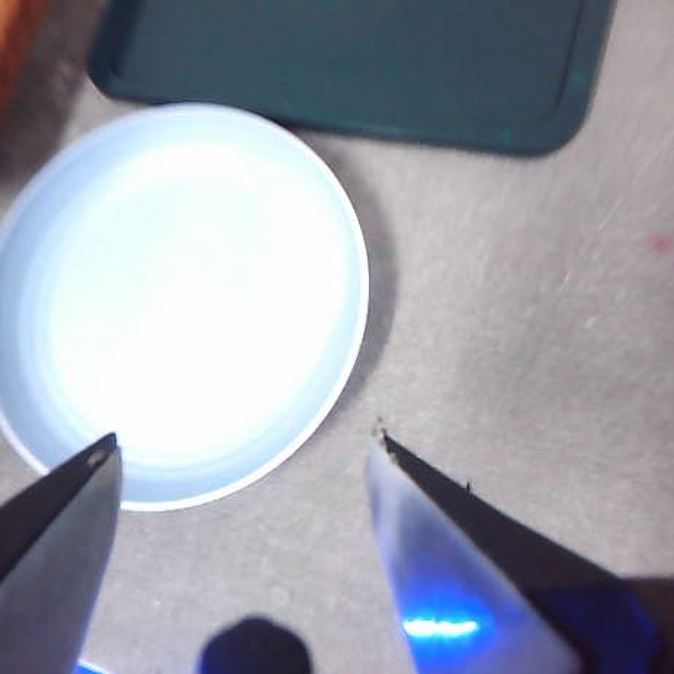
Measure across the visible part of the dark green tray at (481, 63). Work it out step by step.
True size ≈ 26.6 cm
Edges: (89, 65), (597, 65)
Apparent size = 597 - 89 = 508 px
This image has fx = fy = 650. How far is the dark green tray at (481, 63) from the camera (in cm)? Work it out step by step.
Depth = focal length * true size / apparent size = 650 * 26.6 / 508 = 34.0 cm
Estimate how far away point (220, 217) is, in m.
0.34
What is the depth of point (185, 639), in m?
0.30
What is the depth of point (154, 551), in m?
0.31
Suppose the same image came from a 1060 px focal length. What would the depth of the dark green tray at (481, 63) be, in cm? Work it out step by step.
Depth = focal length * true size / apparent size = 1060 * 26.6 / 508 = 55.5 cm
